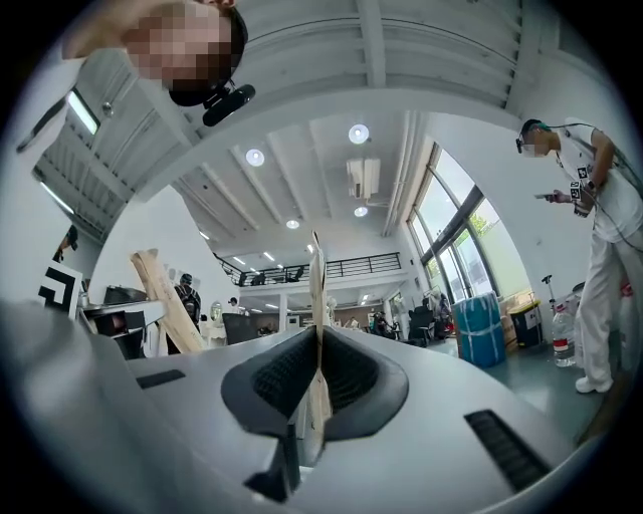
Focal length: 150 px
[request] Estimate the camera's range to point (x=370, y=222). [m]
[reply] Roughly 6.47 m.
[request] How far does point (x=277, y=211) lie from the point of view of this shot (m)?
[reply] Close to 6.35 m.
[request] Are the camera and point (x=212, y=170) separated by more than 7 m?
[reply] No
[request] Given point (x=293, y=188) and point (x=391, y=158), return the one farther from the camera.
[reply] Looks like point (x=293, y=188).
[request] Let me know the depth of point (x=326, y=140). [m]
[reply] Looks like 3.80 m.
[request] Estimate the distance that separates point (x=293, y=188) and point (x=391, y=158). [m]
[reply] About 3.46 m, straight-line.
